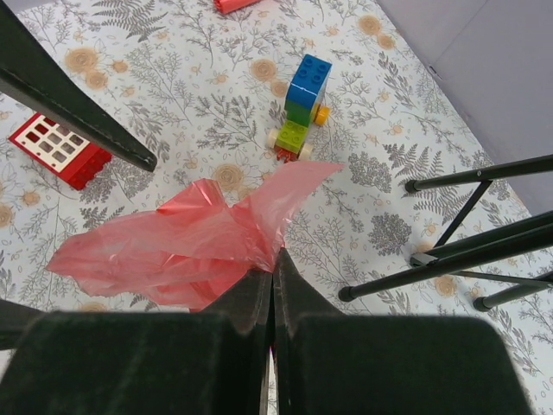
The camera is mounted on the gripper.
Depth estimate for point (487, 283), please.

Roughly 45.2 cm

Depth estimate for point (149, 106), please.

Roughly 47.7 cm

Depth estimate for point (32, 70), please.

Roughly 8.9 cm

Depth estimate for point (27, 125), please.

Roughly 41.8 cm

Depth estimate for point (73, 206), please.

Roughly 42.7 cm

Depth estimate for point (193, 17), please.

Roughly 52.8 cm

